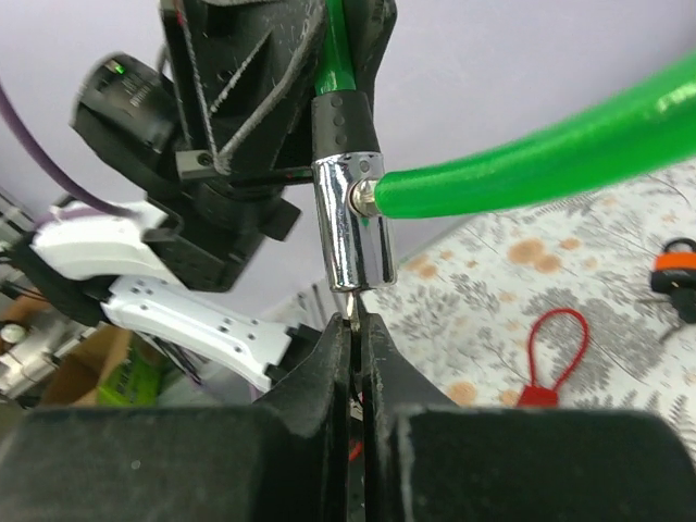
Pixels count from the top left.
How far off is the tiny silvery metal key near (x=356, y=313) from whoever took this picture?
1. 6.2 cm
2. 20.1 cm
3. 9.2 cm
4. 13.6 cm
4.
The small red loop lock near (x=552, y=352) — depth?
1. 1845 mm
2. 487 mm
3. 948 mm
2.
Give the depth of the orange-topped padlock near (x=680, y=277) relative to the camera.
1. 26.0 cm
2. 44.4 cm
2.
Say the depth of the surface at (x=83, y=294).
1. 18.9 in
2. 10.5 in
1.
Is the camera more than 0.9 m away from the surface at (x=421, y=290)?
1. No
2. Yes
1.
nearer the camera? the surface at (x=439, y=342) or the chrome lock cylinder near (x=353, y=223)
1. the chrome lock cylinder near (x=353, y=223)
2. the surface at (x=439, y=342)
1.
